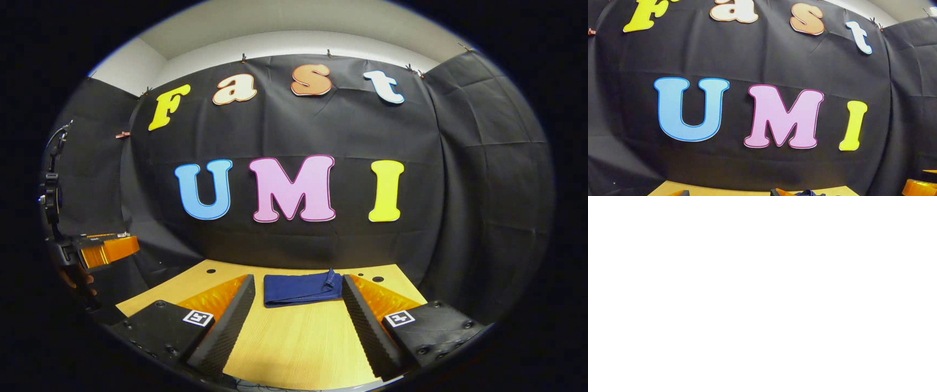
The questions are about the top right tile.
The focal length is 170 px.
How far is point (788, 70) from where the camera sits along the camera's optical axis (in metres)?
0.825

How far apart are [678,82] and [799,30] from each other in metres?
0.731

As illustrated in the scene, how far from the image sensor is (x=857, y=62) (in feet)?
3.020

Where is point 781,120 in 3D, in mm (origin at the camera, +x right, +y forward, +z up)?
(94, 797, -125)

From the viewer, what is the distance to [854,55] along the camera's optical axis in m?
0.921

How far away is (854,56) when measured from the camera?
0.920 meters

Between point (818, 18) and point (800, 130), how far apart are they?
0.796 metres

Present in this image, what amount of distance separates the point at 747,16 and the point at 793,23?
0.265m

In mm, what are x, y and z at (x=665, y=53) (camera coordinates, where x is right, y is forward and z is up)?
(-484, 718, 284)

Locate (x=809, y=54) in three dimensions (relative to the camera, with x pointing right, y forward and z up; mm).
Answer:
(261, 855, 275)

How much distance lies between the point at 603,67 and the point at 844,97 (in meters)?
1.466

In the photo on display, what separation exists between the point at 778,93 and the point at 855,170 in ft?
2.648

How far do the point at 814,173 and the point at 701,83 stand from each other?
32.99 inches

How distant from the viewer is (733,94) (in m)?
0.772

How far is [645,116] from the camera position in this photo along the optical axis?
2.246 feet

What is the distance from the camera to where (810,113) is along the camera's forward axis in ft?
2.715

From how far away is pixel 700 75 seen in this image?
746 millimetres

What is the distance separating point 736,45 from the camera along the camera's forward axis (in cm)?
78.7
